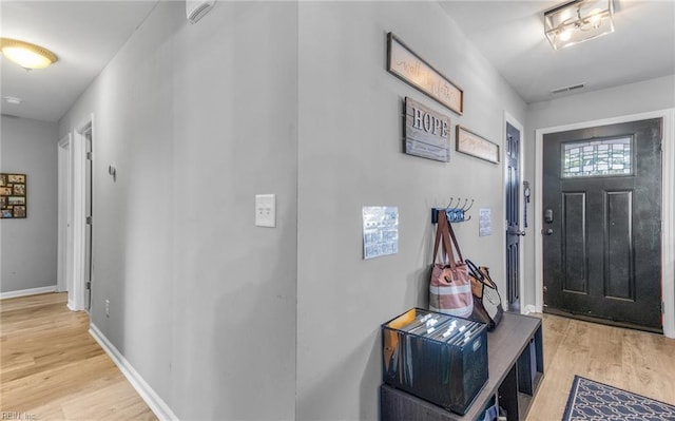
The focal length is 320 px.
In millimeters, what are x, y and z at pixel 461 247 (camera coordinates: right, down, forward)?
(812, 242, 2109)

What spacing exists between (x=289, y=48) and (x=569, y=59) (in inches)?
103

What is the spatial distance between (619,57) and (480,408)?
2920mm

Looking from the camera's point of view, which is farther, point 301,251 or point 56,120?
point 56,120

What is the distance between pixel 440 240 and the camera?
5.93ft

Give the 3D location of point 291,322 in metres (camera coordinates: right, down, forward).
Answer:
(-0.15, 0.37, 1.07)

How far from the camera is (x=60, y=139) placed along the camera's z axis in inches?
167

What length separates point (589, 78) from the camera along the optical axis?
9.68ft

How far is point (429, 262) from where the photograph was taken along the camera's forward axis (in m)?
1.78

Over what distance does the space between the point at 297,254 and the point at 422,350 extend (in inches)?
25.3

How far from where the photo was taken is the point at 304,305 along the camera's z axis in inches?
42.6

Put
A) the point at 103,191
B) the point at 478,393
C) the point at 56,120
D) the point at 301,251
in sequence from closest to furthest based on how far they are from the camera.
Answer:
the point at 301,251, the point at 478,393, the point at 103,191, the point at 56,120

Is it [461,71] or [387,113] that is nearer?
[387,113]

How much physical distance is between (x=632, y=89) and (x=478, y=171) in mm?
2108

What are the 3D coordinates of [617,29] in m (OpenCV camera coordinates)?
(1.88, -1.22, 2.16)

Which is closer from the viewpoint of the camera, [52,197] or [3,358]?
[3,358]

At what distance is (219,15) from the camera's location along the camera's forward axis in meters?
1.42

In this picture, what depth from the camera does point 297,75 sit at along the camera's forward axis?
3.49 ft

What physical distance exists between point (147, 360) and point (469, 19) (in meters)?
2.91

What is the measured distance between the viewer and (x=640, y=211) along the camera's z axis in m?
3.04

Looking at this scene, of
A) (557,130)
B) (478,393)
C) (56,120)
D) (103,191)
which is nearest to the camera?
(478,393)

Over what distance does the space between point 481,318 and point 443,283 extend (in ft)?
1.22

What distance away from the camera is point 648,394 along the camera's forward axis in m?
2.02
